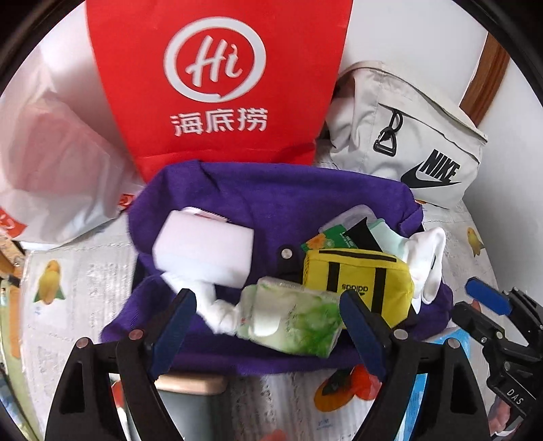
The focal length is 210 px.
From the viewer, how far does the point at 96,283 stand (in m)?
0.177

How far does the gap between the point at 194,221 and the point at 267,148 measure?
0.378 feet

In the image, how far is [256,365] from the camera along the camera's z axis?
13.5 cm

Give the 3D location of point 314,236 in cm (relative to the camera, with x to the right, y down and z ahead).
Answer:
(5.1, 0.1, 22.3)

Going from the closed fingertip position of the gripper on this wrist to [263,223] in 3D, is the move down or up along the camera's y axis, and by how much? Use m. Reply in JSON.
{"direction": "up", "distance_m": 0.049}

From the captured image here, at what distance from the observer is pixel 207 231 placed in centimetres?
17.7

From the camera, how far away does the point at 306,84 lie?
0.502ft

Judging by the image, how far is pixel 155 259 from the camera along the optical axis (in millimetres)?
155

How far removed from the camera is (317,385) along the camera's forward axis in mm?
158

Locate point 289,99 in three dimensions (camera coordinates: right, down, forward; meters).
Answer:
(0.021, -0.130, 0.168)

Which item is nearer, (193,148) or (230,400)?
(230,400)

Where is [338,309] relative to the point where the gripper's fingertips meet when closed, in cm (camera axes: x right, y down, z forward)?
(5.4, 2.2, 1.6)

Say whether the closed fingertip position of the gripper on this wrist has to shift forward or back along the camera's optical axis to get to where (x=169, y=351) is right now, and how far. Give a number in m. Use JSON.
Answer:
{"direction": "back", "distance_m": 0.060}

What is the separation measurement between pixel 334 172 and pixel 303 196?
5.0cm

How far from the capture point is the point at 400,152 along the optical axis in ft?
0.725

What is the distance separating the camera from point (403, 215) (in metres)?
0.240

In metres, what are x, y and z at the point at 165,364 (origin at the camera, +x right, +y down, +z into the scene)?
(-0.042, 0.052, 0.065)

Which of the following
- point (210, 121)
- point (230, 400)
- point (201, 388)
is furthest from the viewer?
point (210, 121)

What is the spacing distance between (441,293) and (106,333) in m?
0.342

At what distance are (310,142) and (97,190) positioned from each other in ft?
0.838

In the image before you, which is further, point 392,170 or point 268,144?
point 392,170

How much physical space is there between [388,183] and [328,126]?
0.114 m

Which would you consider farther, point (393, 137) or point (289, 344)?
point (393, 137)

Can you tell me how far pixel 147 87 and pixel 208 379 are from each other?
239 millimetres

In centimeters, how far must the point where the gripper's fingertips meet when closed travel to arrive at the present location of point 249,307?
4.3

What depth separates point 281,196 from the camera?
0.822 ft

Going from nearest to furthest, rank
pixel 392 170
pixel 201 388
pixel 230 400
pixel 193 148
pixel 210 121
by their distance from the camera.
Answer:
pixel 201 388
pixel 230 400
pixel 210 121
pixel 193 148
pixel 392 170
